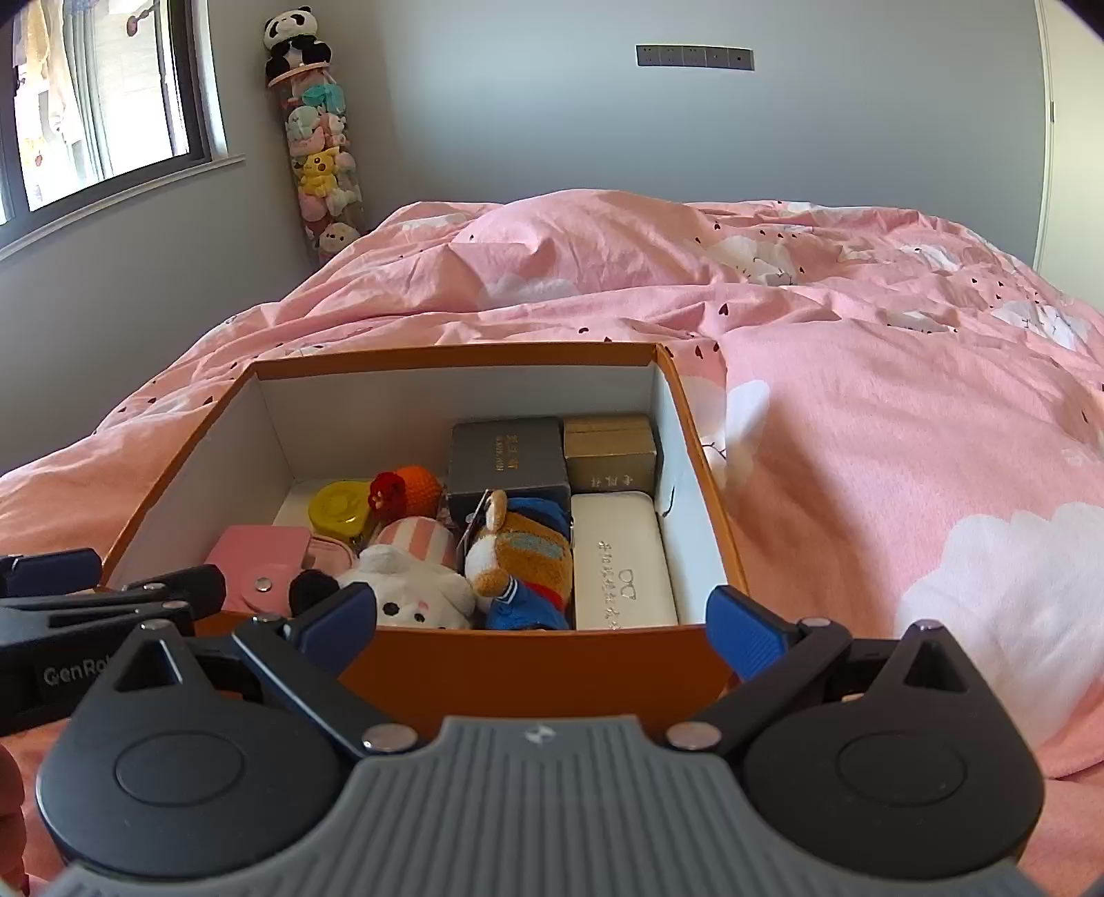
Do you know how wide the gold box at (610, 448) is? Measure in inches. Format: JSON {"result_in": 2.3}
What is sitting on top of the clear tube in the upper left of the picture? A panda plush toy
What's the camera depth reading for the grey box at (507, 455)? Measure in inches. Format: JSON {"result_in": 12.9}
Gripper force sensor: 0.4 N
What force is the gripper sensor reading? 0.4 N
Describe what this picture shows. A gripper is held in front of an open orange box of soft toys and small cases on a bed with pink bedding, with a clear tube of plush toys in the corner of the room.
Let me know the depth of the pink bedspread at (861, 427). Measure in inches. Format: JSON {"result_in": 10.3}
